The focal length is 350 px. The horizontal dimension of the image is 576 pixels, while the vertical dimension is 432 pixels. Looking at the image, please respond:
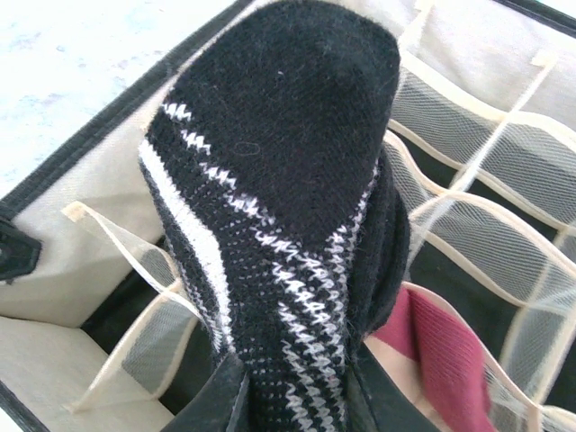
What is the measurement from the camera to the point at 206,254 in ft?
0.214

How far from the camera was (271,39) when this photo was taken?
0.206 ft

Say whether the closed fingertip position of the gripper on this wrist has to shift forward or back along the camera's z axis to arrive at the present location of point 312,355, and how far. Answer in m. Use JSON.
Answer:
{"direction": "back", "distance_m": 0.033}

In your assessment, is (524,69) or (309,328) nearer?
(309,328)

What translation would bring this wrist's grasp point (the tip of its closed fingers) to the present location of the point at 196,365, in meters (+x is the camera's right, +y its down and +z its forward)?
(-0.061, 0.058, 0.123)

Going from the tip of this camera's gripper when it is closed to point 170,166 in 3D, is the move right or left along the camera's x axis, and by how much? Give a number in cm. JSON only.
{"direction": "left", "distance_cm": 2.5}

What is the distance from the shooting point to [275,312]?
61 millimetres

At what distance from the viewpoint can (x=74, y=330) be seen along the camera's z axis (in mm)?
222

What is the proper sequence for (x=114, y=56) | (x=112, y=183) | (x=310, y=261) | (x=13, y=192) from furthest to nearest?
1. (x=114, y=56)
2. (x=112, y=183)
3. (x=13, y=192)
4. (x=310, y=261)

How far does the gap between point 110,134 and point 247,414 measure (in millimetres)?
158

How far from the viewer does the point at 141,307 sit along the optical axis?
237mm

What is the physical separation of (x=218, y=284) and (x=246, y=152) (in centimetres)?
2.5

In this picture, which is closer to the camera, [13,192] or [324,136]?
[324,136]

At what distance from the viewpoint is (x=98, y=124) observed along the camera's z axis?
174mm

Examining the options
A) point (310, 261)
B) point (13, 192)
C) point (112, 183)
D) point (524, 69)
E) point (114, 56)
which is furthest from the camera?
point (114, 56)

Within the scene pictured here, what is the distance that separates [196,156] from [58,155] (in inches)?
5.53

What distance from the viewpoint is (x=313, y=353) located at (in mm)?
61

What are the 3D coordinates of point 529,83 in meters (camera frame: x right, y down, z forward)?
(0.158, -0.088, 0.231)

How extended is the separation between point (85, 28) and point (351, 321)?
40.6cm

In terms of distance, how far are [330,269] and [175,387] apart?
0.196m

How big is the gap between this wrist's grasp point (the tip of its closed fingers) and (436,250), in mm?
184

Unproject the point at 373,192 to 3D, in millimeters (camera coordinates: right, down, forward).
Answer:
(16, -5, 70)

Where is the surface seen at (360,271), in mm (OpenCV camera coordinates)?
(13, 11, 68)

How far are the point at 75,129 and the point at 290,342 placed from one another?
1.022 feet

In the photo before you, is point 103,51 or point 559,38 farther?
point 103,51

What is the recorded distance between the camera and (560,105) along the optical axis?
0.224 m

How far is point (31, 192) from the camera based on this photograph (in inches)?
6.32
